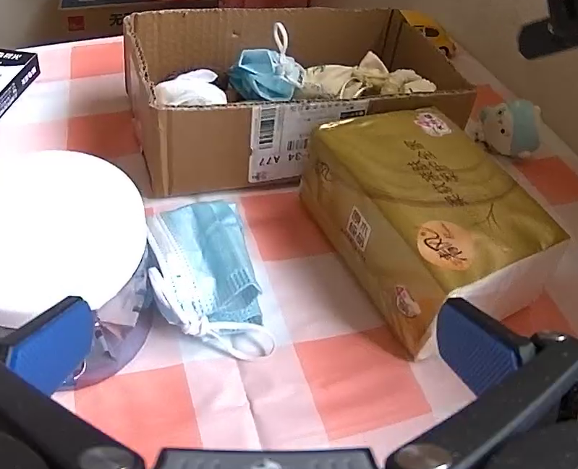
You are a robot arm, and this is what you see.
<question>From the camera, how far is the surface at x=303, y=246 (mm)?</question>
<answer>The depth is 321 mm.</answer>
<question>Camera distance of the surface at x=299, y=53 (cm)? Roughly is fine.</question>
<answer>Approximately 43 cm.</answer>
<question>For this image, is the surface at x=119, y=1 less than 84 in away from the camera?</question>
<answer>yes</answer>
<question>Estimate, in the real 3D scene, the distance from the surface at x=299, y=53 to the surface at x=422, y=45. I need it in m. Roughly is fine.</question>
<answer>Straight line: 0.10 m.</answer>
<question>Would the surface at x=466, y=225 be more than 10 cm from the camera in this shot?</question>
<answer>yes</answer>
